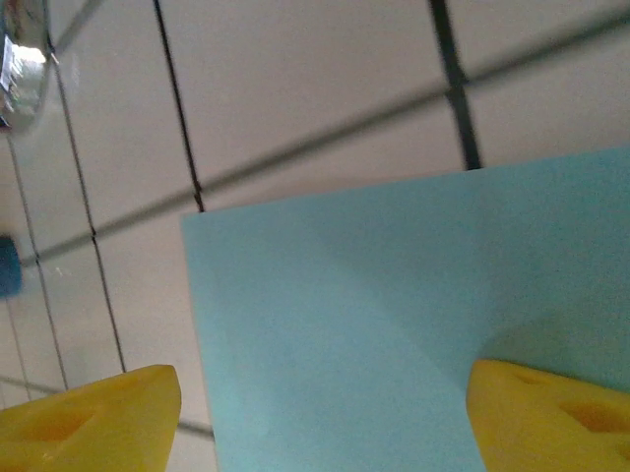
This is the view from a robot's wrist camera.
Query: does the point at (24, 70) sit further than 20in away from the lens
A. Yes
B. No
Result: B
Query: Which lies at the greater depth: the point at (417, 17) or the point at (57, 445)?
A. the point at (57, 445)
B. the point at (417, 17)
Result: B
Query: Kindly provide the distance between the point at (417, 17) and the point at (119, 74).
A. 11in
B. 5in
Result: B
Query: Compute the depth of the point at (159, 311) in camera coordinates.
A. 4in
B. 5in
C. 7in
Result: C
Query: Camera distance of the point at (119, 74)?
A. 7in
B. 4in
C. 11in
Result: A
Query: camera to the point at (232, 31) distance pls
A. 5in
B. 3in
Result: A
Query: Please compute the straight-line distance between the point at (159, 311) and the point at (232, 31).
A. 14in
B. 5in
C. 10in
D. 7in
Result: B
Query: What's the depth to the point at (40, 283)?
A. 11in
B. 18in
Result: A
